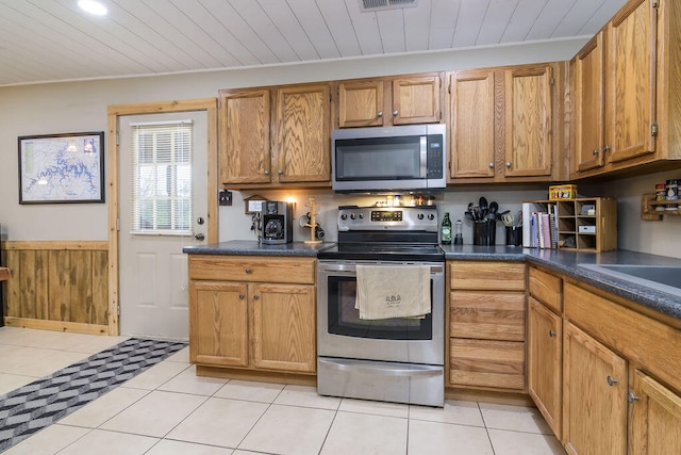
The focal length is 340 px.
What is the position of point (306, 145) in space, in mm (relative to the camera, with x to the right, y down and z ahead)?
(-248, -606, 2523)

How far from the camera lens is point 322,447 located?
165 centimetres

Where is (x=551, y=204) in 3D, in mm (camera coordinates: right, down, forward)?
(1376, -152, 2223)

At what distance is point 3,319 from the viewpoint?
3.43 meters

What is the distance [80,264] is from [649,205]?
442cm

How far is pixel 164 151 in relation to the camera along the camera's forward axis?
10.2ft

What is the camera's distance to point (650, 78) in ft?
4.53

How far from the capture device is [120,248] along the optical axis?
3.21 meters

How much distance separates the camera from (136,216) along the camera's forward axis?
3.17 m

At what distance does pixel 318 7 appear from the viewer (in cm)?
212

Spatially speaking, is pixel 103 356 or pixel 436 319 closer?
pixel 436 319

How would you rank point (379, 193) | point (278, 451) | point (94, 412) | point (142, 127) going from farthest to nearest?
point (142, 127) → point (379, 193) → point (94, 412) → point (278, 451)

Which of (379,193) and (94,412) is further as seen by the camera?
(379,193)

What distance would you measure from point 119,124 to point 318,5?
224 centimetres

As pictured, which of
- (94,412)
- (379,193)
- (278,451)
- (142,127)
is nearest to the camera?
(278,451)

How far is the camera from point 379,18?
2238 mm

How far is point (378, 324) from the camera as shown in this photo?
81.4 inches

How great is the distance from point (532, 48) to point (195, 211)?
3.01 m

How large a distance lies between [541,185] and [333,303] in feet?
5.67

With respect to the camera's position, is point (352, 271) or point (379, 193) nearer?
point (352, 271)

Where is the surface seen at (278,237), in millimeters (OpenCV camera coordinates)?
(-491, 76, 2691)

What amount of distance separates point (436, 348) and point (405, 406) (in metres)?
0.39

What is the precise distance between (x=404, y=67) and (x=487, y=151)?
3.24ft
